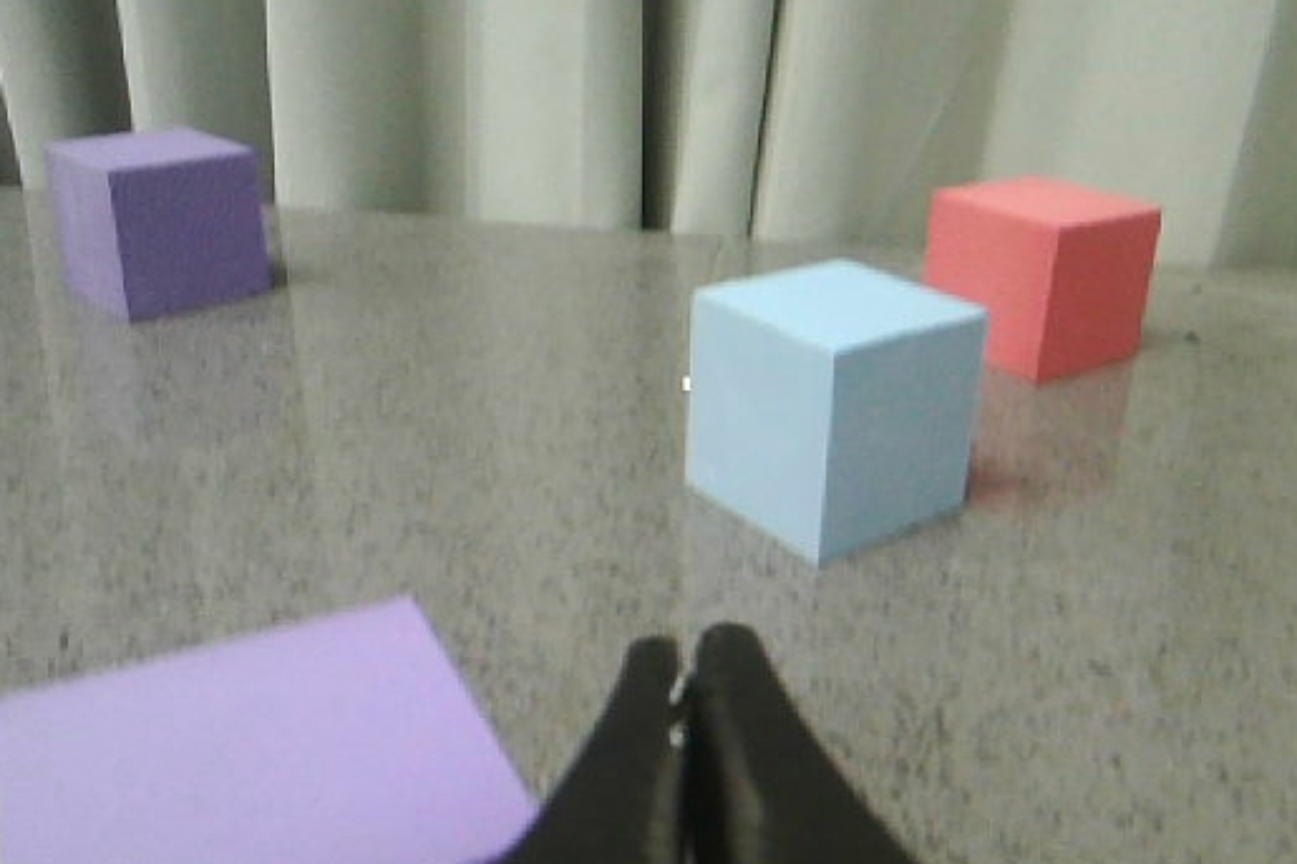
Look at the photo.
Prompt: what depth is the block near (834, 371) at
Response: about 31.8 centimeters

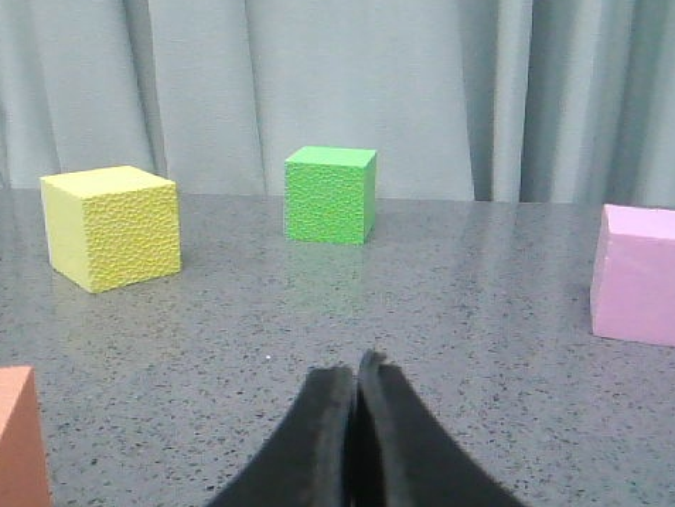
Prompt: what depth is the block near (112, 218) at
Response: about 41.1 centimeters

